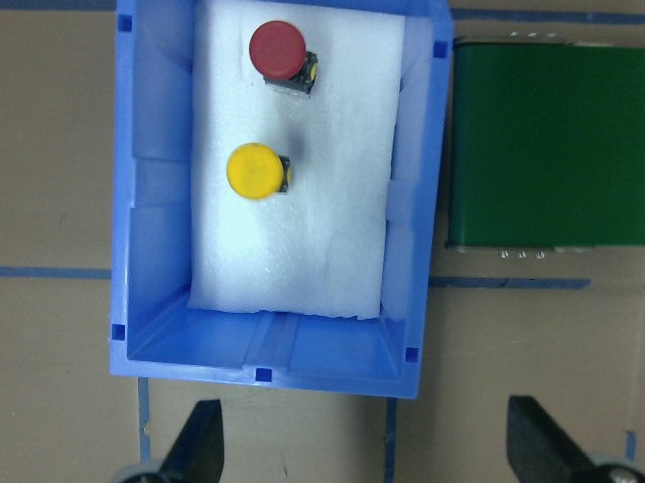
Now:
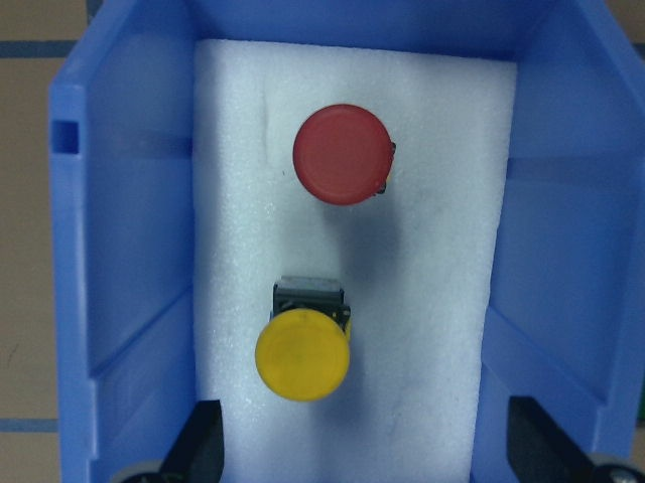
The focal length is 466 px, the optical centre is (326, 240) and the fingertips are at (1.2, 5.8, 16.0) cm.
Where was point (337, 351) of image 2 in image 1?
[275, 166]
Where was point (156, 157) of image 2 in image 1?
[170, 59]
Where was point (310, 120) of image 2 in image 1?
[258, 28]
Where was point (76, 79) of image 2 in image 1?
out of view
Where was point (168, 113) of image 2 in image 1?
[178, 37]
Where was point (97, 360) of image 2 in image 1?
[136, 151]
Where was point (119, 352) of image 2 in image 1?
[147, 158]
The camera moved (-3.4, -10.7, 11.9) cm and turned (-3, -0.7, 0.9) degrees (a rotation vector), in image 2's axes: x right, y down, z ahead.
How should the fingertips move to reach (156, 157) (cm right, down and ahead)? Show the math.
Match in image 1: (170, 59)
Lens distortion: small
Without the rotation = (170, 59) rotated by (3, 0.7, -0.9) degrees = (170, 34)
Disparity in y = 34 - 157 = -123 px
Pixels from centre = 34 - 240 = -206 px
Depth = (focal length * move down - pixels from centre * move ahead) / disparity = (466 * (-10.7) - (-206) * 11.9) / (-123) = (-4986.2 - (-2451.4)) / (-123) = -2534.8 / (-123) = 20.6 cm
Right of the camera = (x - centre x) * depth / focal length = (156 - 326) * 20.6 / 466 = -7.5 cm
Down from the camera = (y - centre y) * depth / focal length = (157 - 240) * 20.6 / 466 = -3.7 cm
Offset = (right, down, depth) - fingertips = (-7.5, -3.7, 20.6) - (1.2, 5.8, 16.0) = (-8.7, -9.5, 4.6) cm
If I closed now, would that point be between the fingertips? no
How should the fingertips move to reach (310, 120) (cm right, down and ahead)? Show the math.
Match in image 1: (258, 28)
Lens distortion: small
Without the rotation = (258, 28) rotated by (3, 0.7, -0.9) degrees = (259, -1)
Disparity in y = -1 - 120 = -121 px
Pixels from centre = -1 - 240 = -241 px
Depth = (focal length * move down - pixels from centre * move ahead) / disparity = (466 * (-10.7) - (-241) * 11.9) / (-121) = (-4986.2 - (-2867.9)) / (-121) = -2118.3 / (-121) = 17.5 cm
Right of the camera = (x - centre x) * depth / focal length = (310 - 326) * 17.5 / 466 = -0.6 cm
Down from the camera = (y - centre y) * depth / focal length = (120 - 240) * 17.5 / 466 = -4.5 cm
Offset = (right, down, depth) - fingertips = (-0.6, -4.5, 17.5) - (1.2, 5.8, 16.0) = (-1.8, -10.3, 1.5) cm
If I closed now, would that point be between the fingertips? no
